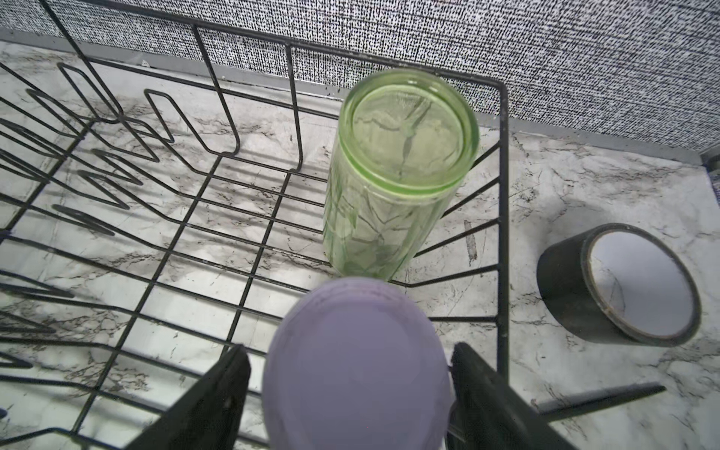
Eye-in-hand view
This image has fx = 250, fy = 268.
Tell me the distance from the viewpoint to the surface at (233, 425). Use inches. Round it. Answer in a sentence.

The surface at (233, 425) is at a depth of 3 in.

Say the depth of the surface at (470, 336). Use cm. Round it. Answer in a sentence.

From the viewpoint of this photo, the surface at (470, 336) is 23 cm away.

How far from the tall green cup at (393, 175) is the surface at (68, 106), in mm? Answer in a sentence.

The distance from the surface at (68, 106) to the tall green cup at (393, 175) is 431 mm.

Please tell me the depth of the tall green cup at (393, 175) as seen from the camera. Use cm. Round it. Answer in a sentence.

The camera sees the tall green cup at (393, 175) at a depth of 10 cm.

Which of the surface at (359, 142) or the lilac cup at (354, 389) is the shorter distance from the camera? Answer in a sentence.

Measured from the camera, the closer of the surface at (359, 142) and the lilac cup at (354, 389) is the lilac cup at (354, 389).

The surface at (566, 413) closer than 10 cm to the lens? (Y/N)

N

